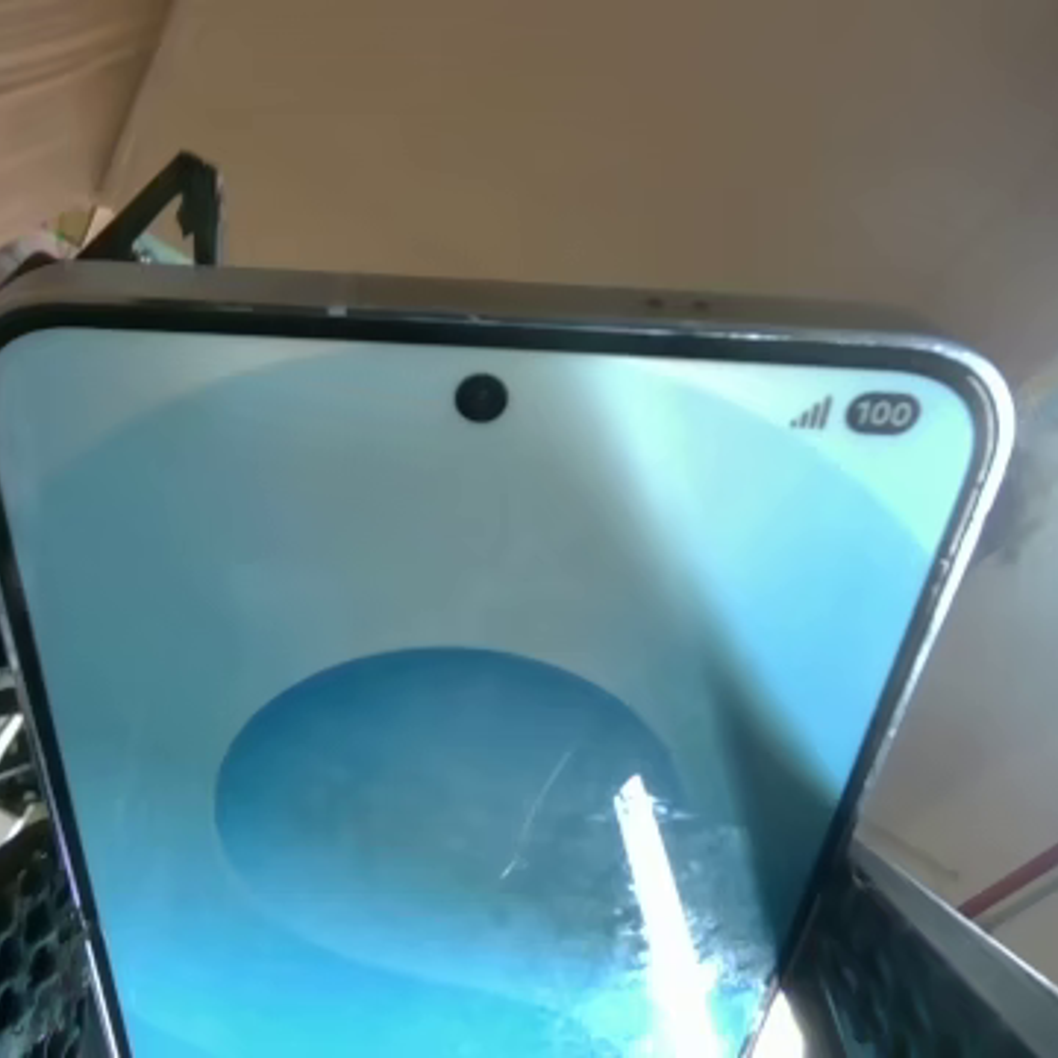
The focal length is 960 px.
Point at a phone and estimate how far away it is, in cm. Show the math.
Location: (477, 559)
Opposite edges: (16, 661), (918, 661)
Size in pixels = 918 − 16 = 902 px
Actual size ≈ 7.2 cm
Depth = focal length × actual size / size in pixels = 960 × 7.2 / 902 = 7.7 cm
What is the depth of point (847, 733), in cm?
7.9
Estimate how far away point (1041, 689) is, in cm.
248.8
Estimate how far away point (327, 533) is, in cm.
7.0
